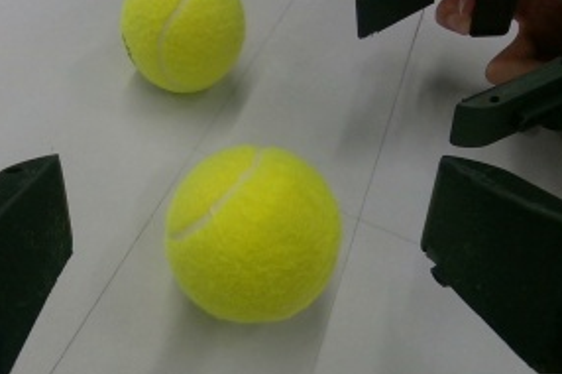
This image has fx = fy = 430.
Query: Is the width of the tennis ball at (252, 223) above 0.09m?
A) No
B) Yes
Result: A
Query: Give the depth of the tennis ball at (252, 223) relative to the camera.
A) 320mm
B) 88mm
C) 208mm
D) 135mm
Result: D
